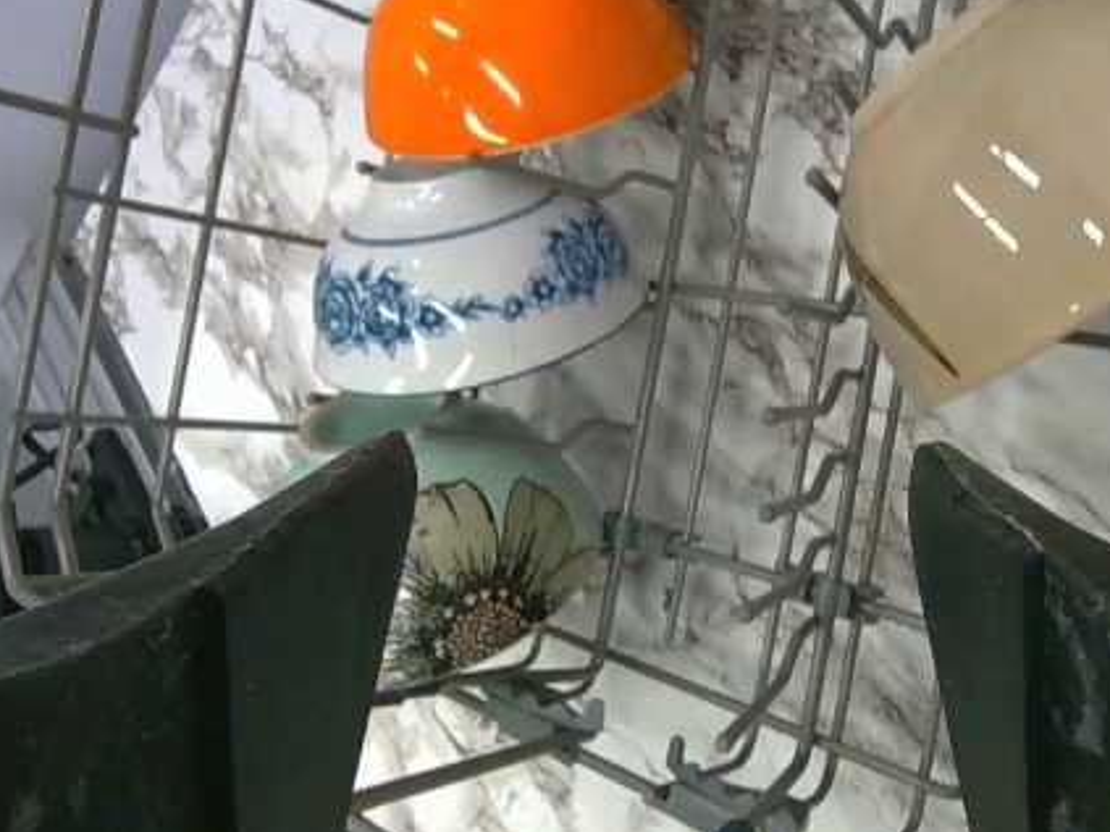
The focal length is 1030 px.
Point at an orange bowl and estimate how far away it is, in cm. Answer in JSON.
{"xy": [515, 40], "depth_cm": 31.5}
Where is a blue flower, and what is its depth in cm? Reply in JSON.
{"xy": [339, 303], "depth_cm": 32.1}
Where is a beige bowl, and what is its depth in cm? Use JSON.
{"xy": [1103, 111], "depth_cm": 19.4}
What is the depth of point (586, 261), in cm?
32.9
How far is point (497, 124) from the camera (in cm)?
31.6
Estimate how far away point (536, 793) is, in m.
0.423
